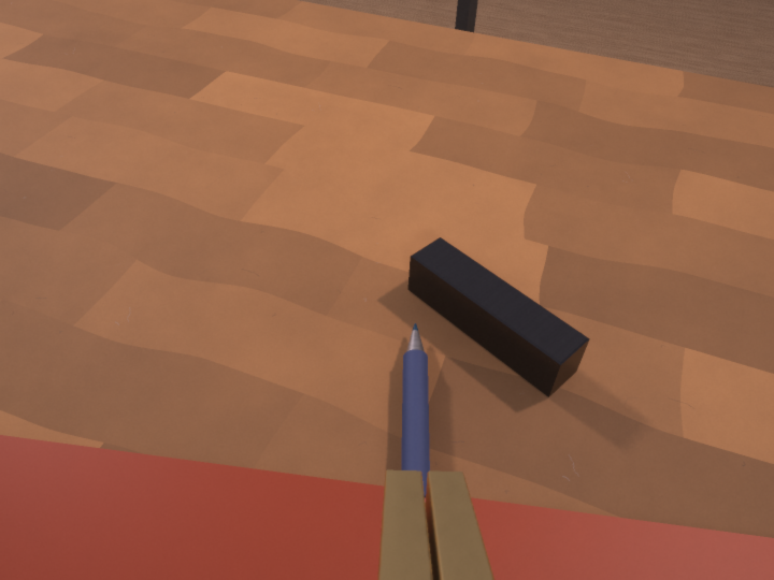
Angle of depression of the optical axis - 46°
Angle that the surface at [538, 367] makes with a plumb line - 0°
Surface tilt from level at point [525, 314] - 0°
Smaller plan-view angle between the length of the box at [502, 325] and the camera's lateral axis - 47°
